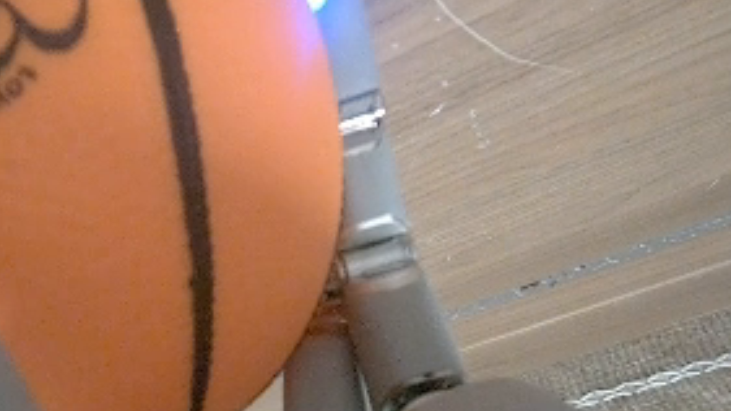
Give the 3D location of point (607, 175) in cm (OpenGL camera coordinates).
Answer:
(8.3, 0.7, -25.0)

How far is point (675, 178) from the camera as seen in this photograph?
0.881ft

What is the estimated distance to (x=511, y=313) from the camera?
341mm

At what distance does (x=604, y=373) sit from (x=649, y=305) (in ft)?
0.44

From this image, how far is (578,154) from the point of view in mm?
231

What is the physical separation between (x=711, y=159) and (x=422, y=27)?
154mm

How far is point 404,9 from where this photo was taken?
0.503 feet

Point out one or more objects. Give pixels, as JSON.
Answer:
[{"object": "ball", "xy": [97, 152]}]

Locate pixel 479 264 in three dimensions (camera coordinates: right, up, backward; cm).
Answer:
(4.7, -2.5, -28.0)

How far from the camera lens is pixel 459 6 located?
0.523 feet

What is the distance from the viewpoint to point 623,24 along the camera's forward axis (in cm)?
18.6

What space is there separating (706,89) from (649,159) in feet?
0.10

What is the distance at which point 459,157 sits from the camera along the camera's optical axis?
0.21 meters

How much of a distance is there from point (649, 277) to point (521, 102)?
0.19 meters

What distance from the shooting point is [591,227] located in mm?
282
